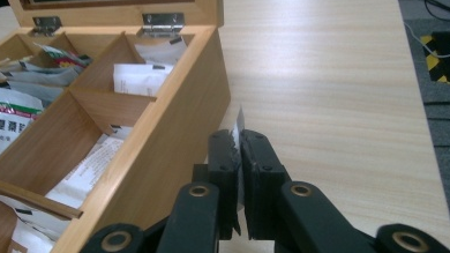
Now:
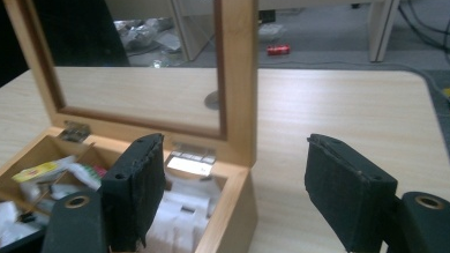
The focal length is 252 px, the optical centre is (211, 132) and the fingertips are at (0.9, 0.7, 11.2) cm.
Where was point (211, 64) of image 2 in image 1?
out of view
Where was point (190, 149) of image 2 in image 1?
[160, 19]
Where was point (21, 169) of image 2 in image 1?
out of view
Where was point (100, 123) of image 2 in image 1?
[69, 11]
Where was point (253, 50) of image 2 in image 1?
out of view
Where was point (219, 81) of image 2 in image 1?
out of view
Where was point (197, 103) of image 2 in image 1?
out of view
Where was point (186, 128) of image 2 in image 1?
out of view
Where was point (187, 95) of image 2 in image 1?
out of view
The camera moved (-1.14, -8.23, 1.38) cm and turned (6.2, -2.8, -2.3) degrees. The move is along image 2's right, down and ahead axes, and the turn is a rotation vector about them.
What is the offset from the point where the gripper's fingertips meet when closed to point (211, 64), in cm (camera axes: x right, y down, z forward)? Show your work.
In image 1: out of view, so can't triangulate
Estimated depth ≈ 16.5 cm
Right of the camera = (x - centre x) * depth / focal length = (211 - 211) * 16.5 / 252 = 0.0 cm
Down from the camera = (y - centre y) * depth / focal length = (64 - 132) * 16.5 / 252 = -4.5 cm
Offset = (right, down, depth) - fingertips = (0.0, -4.5, 16.5) - (0.9, 0.7, 11.2) = (-0.9, -5.2, 5.3) cm
Would the fingertips close on that exact spot? no
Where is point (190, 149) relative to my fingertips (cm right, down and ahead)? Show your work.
In image 1: (160, 19)
Lens distortion: small
With the camera's turn undone = (160, 19) rotated by (-6.2, 2.8, 2.3) degrees = (178, 50)
Parallax in y = 50 - 149 = -99 px
Pixels from centre = 50 - 132 = -82 px
Depth = (focal length * move down - pixels from centre * move ahead) / parallax = (252 * (-8.23) - (-82) * 1.38) / (-99) = (-2073.96 - (-113.16)) / (-99) = -1960.8 / (-99) = 19.8 cm
Right of the camera = (x - centre x) * depth / focal length = (190 - 211) * 19.8 / 252 = -1.7 cm
Down from the camera = (y - centre y) * depth / focal length = (149 - 132) * 19.8 / 252 = 1.3 cm
Offset = (right, down, depth) - fingertips = (-1.7, 1.3, 19.8) - (0.9, 0.7, 11.2) = (-2.6, 0.6, 8.6) cm
Would the fingertips close on that exact spot? no
